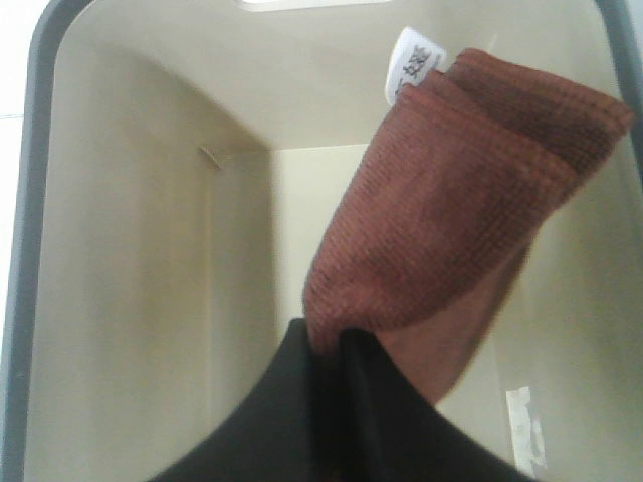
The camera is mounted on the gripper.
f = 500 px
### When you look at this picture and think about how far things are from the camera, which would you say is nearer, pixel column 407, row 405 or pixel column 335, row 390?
Pixel column 407, row 405

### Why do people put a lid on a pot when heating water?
A lid keeps heat in, so the water boils sooner.

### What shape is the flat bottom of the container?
It looks rectangular.

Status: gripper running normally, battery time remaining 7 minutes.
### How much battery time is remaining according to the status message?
There are 7 minutes of battery time remaining.

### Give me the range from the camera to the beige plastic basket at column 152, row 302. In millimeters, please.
About 303 millimeters

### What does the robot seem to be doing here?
It seems to be moving a piece of fabric into or out of a bin.

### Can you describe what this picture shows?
A dark gripper holds a folded reddish-brown cloth over a pale plastic bin that has a white label inside.

